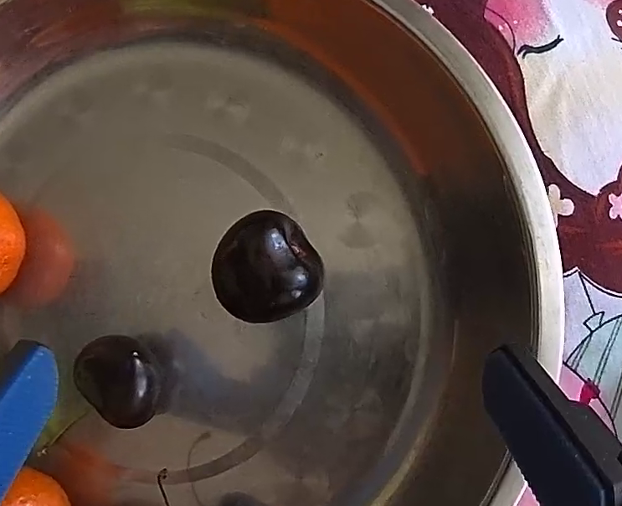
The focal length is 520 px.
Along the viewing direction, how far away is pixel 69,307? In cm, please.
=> 15.8 centimeters
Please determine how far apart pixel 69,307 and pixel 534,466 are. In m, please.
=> 0.144 meters
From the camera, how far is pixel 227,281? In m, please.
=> 0.138 meters
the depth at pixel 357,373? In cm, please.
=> 15.0 centimeters
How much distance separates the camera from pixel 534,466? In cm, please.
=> 8.6 centimeters
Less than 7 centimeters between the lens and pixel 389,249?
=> Nope
